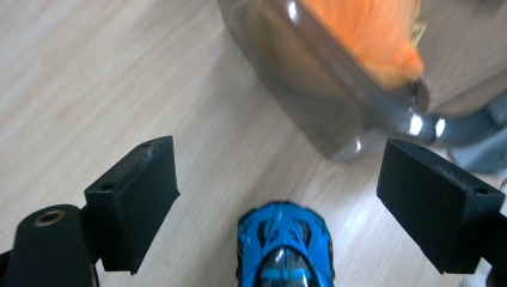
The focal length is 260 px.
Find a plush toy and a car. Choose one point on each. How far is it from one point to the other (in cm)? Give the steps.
Plush toy: at (368, 24), depth ~ 16.3 cm
Car: at (283, 236), depth ~ 18.1 cm
Offset in the image plane ~ 14.9 cm
Depth offset = 18.1 - 16.3 = 1.8 cm
Distance = sqrt(offset in the image plane**2 + depth offset**2) = sqrt(14.9**2 + 1.8**2) = 15.0 cm
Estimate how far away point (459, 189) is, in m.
0.066
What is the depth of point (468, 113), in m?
0.232
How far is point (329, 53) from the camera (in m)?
0.144
